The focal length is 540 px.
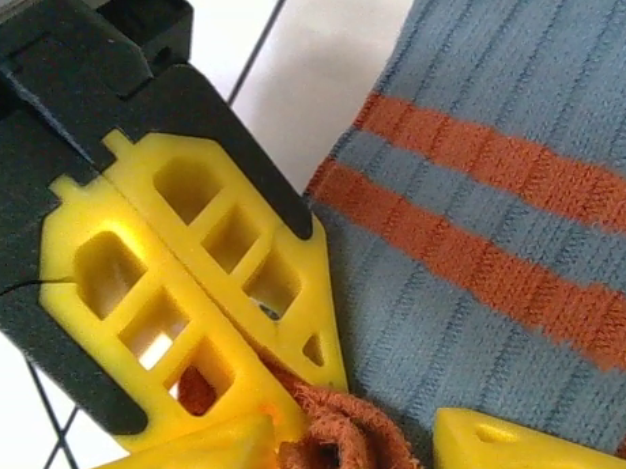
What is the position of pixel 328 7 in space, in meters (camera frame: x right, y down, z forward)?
(0.005, -0.069, 0.164)

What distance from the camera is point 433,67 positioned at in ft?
0.423

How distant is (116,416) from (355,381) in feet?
0.147

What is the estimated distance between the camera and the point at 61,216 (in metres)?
0.084

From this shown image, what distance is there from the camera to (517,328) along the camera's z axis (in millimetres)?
90

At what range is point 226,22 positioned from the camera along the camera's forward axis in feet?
0.665

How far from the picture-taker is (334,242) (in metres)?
0.123

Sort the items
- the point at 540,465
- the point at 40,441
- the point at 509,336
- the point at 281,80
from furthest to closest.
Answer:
the point at 40,441, the point at 281,80, the point at 509,336, the point at 540,465

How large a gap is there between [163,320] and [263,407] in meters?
0.023

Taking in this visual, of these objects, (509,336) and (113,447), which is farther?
(113,447)

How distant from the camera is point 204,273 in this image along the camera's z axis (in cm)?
9.4

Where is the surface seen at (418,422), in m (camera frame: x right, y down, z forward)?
(0.019, 0.034, 0.096)

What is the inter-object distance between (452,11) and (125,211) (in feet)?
0.304

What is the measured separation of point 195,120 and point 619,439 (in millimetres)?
87

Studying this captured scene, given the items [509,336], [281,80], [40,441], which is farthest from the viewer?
[40,441]

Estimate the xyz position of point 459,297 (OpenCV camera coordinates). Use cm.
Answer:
(2.7, 1.2, 9.8)

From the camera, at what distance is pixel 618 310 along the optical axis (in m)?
0.082

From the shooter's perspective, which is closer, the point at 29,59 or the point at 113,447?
the point at 29,59

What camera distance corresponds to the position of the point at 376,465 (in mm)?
90

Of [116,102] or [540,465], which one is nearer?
[540,465]

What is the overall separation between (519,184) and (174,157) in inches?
2.48

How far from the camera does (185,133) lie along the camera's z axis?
0.316 ft

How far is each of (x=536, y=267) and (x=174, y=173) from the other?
0.216 ft
